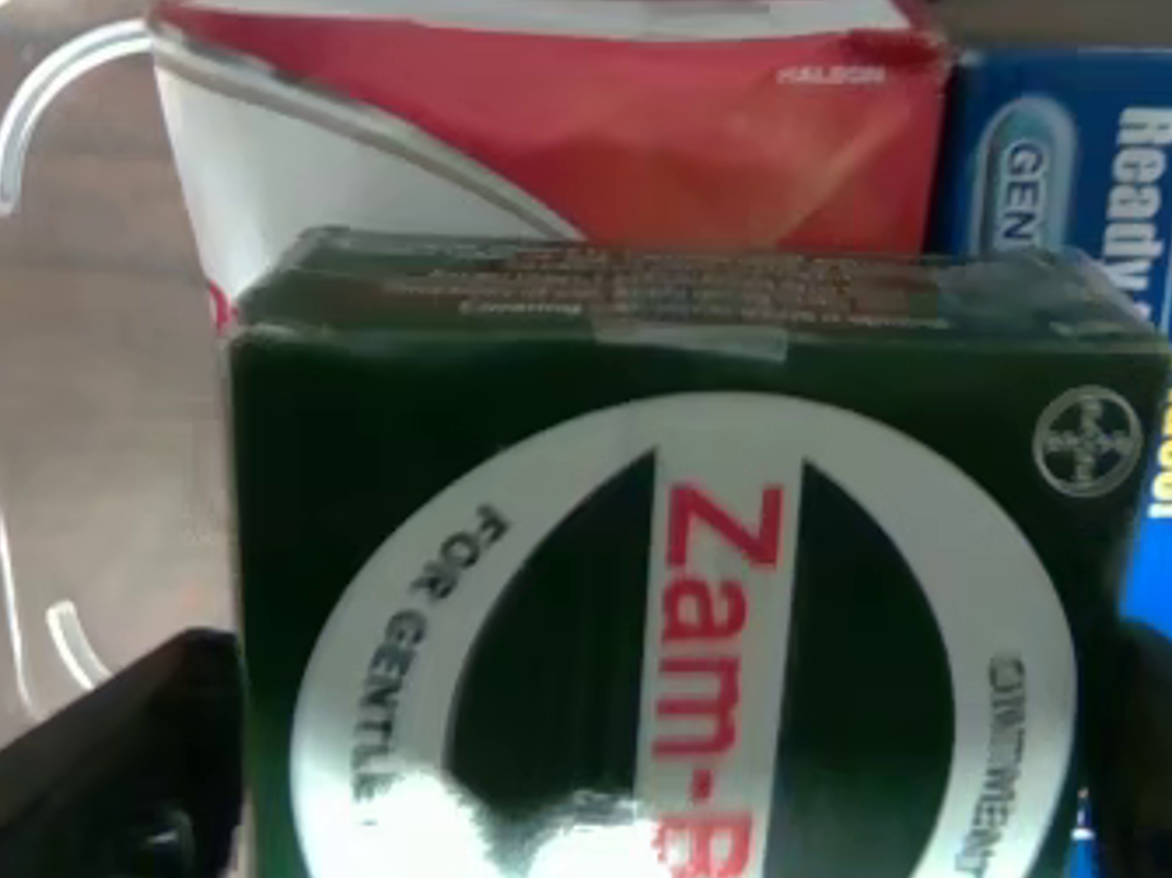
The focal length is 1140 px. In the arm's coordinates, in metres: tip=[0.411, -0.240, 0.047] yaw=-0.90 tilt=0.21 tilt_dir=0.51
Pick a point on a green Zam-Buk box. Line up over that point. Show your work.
Green Zam-Buk box: pixel (687, 505)
Going straight down, the gripper lands at: (628, 684)
Error right in the picture ≈ 0.003 m
Error up in the picture ≈ 0.022 m
Picture right, in the arm's axes = (cos(yaw), sin(yaw)) = (cos(-0.90), sin(-0.90)) = (0.622, -0.783)
Picture up, in the arm's axes = (-sin(yaw), cos(yaw)) = (0.783, 0.622)
Move = error right × picture right + error up × picture up = 0.003 × (0.622, -0.783) + 0.022 × (0.783, 0.622) = (0.019, 0.011) m
New position = tip + move = (0.411, -0.240) + (0.019, 0.011) = (0.430, -0.229) m
Distance to move = √(0.019² + 0.011²) = 0.022 m
Lined up already (within 0.02 m)? 0.022 ≥ 0.02, so no
